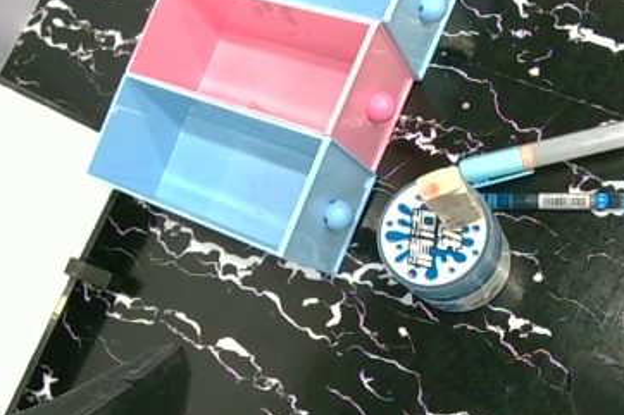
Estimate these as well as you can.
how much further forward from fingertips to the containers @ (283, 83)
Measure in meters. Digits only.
0.339
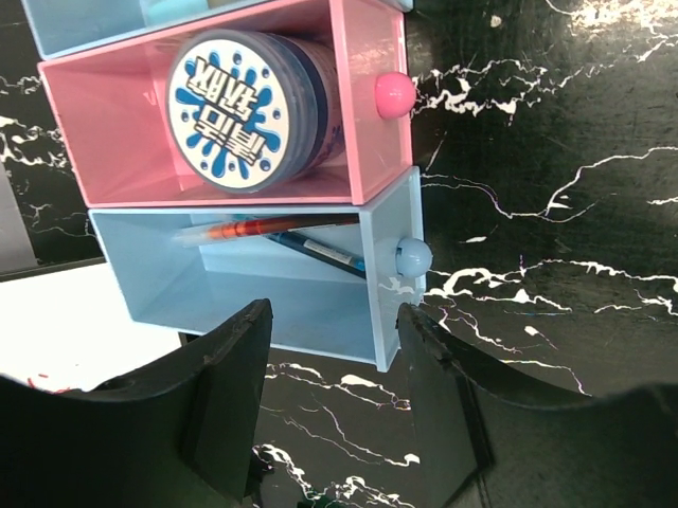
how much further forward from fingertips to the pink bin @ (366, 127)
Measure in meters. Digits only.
0.057
